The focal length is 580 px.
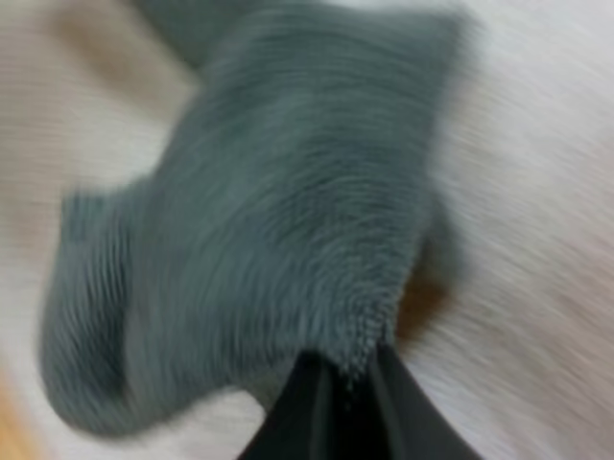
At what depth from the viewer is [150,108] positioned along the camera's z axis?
0.356 m

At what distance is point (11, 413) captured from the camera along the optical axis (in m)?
0.345

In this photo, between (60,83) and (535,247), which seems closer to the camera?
(535,247)

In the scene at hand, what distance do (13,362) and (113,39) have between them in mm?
207

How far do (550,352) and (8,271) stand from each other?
0.314 m

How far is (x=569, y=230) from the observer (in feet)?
0.984

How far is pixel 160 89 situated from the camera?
35.7 centimetres

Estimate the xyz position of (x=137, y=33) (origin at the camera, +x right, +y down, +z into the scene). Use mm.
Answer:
(-109, -128, 366)

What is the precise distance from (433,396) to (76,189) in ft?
0.790

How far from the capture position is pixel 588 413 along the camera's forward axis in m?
0.288

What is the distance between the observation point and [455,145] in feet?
1.039

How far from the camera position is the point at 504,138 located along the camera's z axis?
0.312 m

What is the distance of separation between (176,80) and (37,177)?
106mm

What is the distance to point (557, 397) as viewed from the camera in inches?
11.49

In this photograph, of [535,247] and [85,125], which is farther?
[85,125]

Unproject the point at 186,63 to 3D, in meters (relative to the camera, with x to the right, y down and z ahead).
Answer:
(-0.075, -0.104, 0.348)
